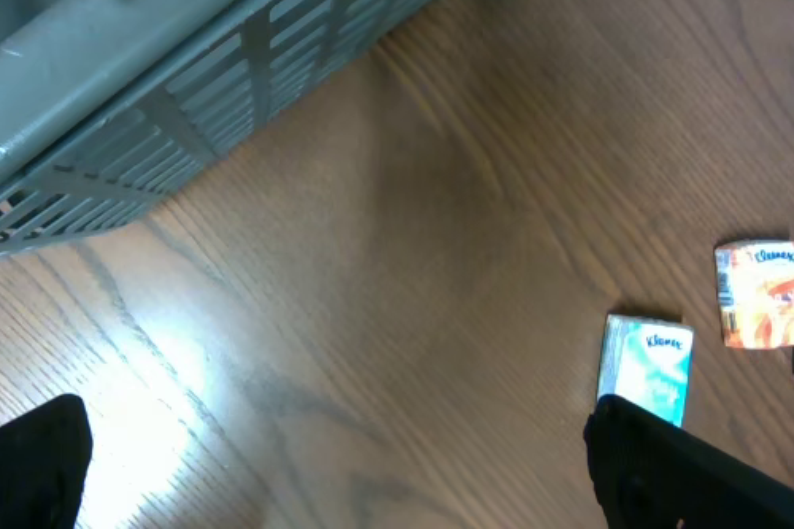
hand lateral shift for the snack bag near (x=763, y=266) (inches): 11.7 right
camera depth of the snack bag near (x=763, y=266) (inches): 13.9
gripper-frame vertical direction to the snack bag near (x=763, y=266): down
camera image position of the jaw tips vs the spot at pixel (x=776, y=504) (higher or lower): higher
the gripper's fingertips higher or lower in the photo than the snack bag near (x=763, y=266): lower
